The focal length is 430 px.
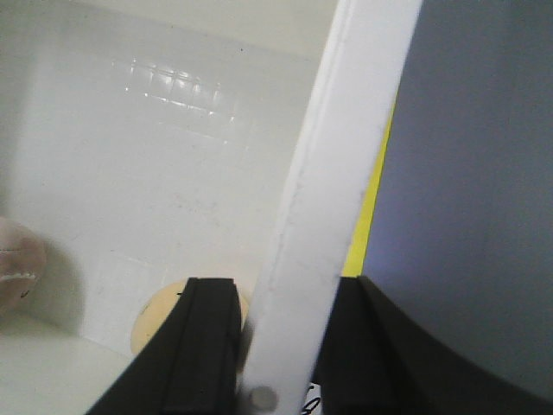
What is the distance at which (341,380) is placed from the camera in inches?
3.11

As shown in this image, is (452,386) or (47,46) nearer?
(452,386)

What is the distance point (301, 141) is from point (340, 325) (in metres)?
0.04

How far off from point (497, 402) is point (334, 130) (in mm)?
50

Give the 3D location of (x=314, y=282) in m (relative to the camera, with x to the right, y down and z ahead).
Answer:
(0.007, 0.017, 0.080)

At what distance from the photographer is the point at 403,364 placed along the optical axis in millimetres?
75

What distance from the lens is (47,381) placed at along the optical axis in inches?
11.49

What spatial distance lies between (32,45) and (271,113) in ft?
0.73

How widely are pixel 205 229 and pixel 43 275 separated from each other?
133 mm

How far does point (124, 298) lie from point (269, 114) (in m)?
0.19

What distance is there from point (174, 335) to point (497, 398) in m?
0.06

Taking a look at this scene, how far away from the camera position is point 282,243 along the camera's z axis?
8.0 centimetres

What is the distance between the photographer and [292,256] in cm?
8.0

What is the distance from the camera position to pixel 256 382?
79 mm

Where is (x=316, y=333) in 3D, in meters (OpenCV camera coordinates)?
(0.008, 0.026, 0.081)

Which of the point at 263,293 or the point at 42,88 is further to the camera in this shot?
the point at 42,88

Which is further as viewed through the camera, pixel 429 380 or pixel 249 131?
pixel 249 131

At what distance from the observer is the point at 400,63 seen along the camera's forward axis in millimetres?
79

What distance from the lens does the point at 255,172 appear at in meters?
0.33

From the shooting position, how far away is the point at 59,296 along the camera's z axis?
0.35m

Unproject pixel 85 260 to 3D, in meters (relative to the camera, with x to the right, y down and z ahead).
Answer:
(-0.143, 0.051, 0.323)
